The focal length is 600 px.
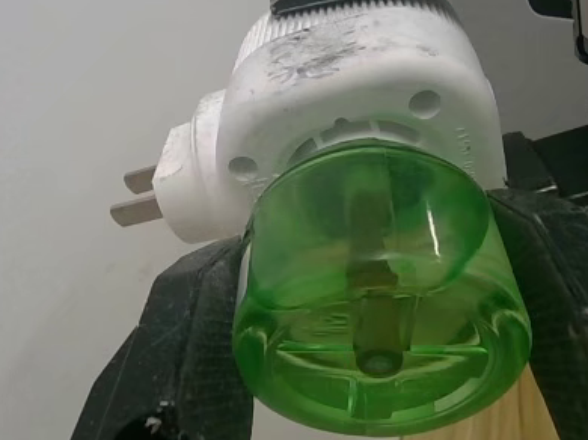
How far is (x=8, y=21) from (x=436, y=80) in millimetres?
254

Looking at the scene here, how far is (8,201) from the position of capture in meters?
0.268

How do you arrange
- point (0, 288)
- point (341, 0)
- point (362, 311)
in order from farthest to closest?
point (0, 288) > point (341, 0) > point (362, 311)

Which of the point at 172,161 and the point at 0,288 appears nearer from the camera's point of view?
the point at 172,161

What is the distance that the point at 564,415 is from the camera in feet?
0.239

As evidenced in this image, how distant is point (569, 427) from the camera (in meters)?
0.072

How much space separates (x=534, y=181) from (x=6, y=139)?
23.0 centimetres

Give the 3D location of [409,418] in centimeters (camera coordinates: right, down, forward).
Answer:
(1.7, 3.0, 8.9)

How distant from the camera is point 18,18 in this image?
0.283 metres

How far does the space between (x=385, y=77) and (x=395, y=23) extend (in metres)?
0.012

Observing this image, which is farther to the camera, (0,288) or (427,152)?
(0,288)

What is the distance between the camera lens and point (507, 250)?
0.285 feet

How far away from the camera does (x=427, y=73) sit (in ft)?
0.294

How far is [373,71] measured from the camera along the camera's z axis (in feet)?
0.297

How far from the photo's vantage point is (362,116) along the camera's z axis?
0.307ft

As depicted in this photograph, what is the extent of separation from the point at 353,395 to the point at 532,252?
3.3cm

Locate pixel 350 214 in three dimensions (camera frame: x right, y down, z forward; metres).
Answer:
(0.008, -0.001, 0.082)

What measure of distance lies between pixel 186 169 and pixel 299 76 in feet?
0.103

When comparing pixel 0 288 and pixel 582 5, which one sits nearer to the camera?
pixel 582 5

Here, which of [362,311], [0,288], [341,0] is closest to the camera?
[362,311]

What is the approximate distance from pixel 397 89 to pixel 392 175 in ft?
0.050

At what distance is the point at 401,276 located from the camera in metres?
0.075

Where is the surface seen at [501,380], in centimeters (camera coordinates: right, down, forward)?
(2.9, 2.2, 8.2)
